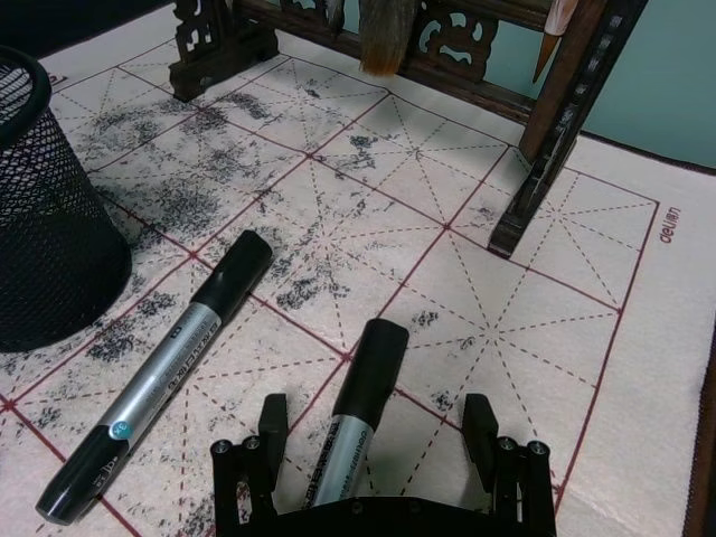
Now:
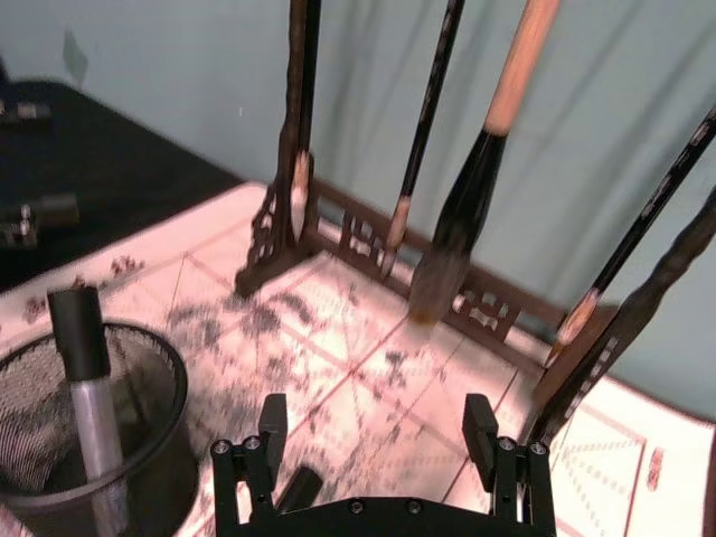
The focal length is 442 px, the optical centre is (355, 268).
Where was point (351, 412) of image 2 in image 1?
[309, 191]
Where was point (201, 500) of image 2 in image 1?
[133, 282]
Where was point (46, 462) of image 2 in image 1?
out of view
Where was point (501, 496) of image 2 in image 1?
on the gripper
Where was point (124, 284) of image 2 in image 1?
hidden
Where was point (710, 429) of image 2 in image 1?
out of view
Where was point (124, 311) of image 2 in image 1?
hidden
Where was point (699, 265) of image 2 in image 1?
out of view
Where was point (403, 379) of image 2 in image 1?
[371, 160]
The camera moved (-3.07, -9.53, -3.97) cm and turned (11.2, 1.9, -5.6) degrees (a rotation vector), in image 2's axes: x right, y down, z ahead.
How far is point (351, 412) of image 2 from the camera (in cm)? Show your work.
Same point in image 1: (309, 191)
Lens distortion: small
Corrected for the turn = (309, 191) rotated by (-11.2, -1.9, 5.6) degrees = (298, 273)
Disparity in y = 273 - 412 = -139 px
Pixels from centre = 273 - 268 = 5 px
Depth = (focal length * move down - pixels from centre * move ahead) / disparity = (442 * (-9.53) - 5 * (-3.97)) / (-139) = (-4212.26 - (-19.85)) / (-139) = -4192.41 / (-139) = 30.2 cm
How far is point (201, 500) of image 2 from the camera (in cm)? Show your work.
Same point in image 1: (133, 282)
Lens distortion: small
Corrected for the turn = (133, 282) rotated by (-11.2, -1.9, 5.6) degrees = (105, 347)
Disparity in y = 347 - 500 = -153 px
Pixels from centre = 347 - 268 = 79 px
Depth = (focal length * move down - pixels from centre * move ahead) / disparity = (442 * (-9.53) - 79 * (-3.97)) / (-153) = (-4212.26 - (-313.63)) / (-153) = -3898.63 / (-153) = 25.5 cm
